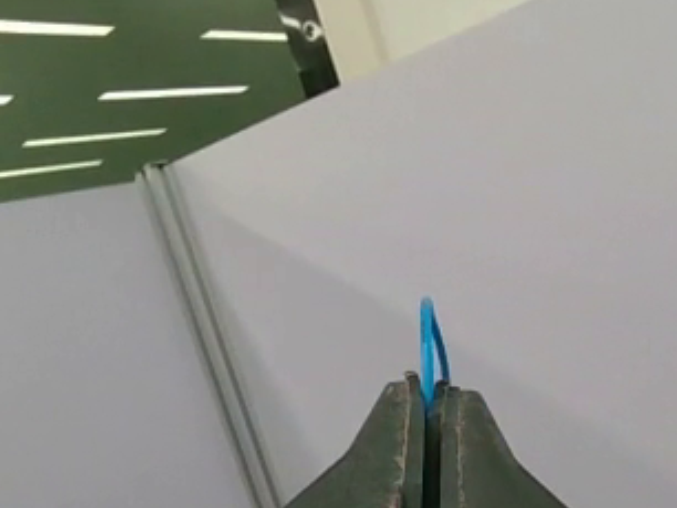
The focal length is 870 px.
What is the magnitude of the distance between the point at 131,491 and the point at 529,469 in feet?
1.380

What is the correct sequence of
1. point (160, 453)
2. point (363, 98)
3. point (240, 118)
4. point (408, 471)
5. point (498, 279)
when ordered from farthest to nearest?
1. point (240, 118)
2. point (160, 453)
3. point (363, 98)
4. point (498, 279)
5. point (408, 471)

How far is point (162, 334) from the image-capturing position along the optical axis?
101.2 cm

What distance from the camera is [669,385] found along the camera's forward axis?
0.711 meters

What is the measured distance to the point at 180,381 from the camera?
1012 millimetres

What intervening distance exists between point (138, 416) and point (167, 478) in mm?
75

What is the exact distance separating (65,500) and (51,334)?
16.7 cm

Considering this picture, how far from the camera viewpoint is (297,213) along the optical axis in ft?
3.099

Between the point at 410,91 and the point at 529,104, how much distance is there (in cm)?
12.6

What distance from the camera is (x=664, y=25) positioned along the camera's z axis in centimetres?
66.6

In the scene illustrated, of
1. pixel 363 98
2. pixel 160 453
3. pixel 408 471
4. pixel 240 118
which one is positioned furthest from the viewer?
pixel 240 118

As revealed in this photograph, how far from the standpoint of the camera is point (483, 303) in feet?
2.677

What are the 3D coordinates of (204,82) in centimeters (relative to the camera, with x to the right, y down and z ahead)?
(-47.3, -61.7, 327.8)

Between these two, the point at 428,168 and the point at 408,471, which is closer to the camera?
the point at 408,471

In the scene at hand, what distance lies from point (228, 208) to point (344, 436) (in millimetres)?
287

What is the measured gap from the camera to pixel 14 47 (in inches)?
134.23

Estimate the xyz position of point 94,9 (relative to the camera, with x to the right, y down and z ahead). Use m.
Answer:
(-0.870, -0.879, 3.328)

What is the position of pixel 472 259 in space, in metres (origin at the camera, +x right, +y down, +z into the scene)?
(0.128, 0.006, 0.816)

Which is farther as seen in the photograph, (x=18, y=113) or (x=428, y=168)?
(x=18, y=113)

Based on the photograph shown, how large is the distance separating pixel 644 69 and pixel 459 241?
237 millimetres

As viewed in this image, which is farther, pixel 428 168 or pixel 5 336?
pixel 5 336

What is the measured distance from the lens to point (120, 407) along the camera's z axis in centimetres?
95.2

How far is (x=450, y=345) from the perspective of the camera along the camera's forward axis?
33.38 inches
